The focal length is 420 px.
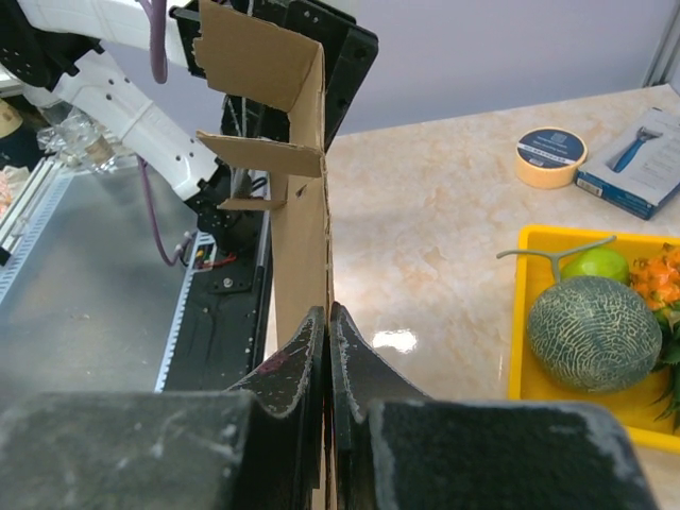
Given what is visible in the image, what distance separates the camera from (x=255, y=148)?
0.169 metres

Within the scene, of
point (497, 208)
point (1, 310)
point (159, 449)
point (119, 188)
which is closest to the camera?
point (159, 449)

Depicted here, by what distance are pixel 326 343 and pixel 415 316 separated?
0.455m

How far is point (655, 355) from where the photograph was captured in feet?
1.252

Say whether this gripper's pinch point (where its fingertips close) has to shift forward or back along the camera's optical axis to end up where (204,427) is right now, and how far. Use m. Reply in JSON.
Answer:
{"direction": "back", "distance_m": 0.117}

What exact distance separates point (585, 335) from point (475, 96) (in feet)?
1.922

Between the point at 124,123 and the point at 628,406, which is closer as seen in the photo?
the point at 628,406

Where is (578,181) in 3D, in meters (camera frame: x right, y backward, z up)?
(0.360, -0.623, 0.117)

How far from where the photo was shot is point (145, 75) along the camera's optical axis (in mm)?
777

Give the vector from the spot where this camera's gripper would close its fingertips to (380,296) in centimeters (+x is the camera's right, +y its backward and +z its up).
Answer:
(6.1, -43.3, -3.4)

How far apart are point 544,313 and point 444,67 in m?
0.543

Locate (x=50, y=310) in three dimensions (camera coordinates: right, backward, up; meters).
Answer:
(-0.478, -0.680, -0.086)

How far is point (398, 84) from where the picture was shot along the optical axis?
0.798 m

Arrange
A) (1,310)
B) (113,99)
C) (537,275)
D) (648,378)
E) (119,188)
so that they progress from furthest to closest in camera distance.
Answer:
(119,188) → (1,310) → (537,275) → (113,99) → (648,378)

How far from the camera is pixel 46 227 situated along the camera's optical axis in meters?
0.817

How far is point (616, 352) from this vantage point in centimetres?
37.5

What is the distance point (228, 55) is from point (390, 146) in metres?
0.616

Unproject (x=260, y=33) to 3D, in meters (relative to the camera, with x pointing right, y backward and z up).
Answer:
(-0.034, -0.178, 0.097)

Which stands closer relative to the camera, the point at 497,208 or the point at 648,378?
the point at 648,378

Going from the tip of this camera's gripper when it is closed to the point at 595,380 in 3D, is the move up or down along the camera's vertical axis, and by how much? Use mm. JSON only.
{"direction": "down", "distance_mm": 96}

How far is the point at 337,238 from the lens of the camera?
663 mm

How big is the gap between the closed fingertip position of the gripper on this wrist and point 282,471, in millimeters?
103

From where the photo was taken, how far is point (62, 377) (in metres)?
0.595

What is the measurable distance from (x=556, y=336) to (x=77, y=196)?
35.90 inches

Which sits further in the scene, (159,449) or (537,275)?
(537,275)

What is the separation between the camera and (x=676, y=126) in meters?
0.626

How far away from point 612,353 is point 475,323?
0.173 metres
